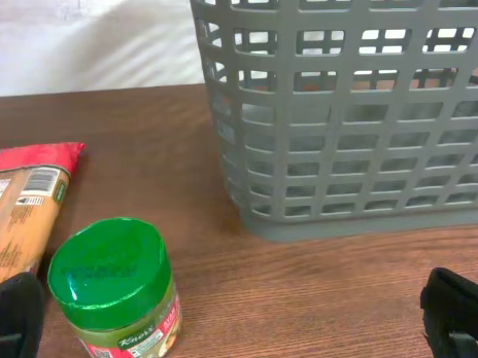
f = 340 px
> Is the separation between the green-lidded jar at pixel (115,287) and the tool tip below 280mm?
yes
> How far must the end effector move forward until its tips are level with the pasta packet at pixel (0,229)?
16.2cm
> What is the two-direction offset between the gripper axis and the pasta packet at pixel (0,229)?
21.6cm left, 9.6cm down
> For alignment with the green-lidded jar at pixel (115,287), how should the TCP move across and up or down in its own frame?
7.4cm left, 6.3cm down
